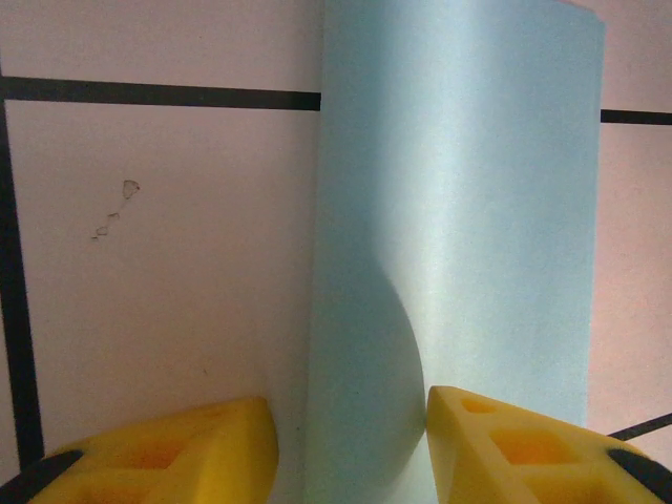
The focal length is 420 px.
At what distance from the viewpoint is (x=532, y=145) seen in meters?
0.10

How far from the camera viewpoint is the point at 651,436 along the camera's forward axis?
0.13 m

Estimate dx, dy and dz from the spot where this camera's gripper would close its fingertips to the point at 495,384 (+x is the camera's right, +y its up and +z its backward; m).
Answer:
(0.039, 0.001, -0.010)

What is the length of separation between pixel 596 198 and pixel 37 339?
0.443 ft

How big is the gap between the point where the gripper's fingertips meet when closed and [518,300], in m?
0.05

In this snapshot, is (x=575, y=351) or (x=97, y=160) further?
(x=575, y=351)

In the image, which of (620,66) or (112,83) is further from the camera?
(620,66)

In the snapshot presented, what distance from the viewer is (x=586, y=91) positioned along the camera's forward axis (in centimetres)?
11.2

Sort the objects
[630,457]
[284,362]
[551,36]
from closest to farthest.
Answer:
[630,457] → [284,362] → [551,36]

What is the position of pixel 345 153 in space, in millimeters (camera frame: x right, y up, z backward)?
(2, 21, -86)

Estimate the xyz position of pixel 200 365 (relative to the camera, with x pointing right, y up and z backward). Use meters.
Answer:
(-0.026, -0.021, -0.079)

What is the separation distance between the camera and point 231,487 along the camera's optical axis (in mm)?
73

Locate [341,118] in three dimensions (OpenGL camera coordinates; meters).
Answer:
(0.002, 0.028, -0.086)

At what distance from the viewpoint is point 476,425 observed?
0.07 metres

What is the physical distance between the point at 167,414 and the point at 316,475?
1.33 inches

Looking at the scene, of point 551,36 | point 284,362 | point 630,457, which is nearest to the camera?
point 630,457

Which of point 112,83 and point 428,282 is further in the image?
point 428,282

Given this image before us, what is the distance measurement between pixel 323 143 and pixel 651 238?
10.7cm

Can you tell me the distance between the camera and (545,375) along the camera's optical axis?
0.11 metres

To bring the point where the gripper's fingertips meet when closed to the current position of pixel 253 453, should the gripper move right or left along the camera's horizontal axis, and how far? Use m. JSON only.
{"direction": "left", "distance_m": 0.017}

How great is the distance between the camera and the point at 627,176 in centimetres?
11.9

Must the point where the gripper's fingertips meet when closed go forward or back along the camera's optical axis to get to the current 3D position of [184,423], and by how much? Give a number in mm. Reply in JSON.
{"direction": "back", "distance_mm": 21}

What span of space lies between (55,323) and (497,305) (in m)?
0.09

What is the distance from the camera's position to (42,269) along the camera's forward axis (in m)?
0.07

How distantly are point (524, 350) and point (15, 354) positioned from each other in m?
0.11

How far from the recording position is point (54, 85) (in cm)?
6.9
